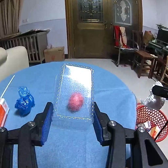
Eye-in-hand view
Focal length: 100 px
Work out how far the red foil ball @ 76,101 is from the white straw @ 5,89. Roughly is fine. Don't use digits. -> sixty-two centimetres
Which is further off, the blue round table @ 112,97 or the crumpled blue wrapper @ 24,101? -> the blue round table
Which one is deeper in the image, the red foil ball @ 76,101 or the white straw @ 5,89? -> the white straw
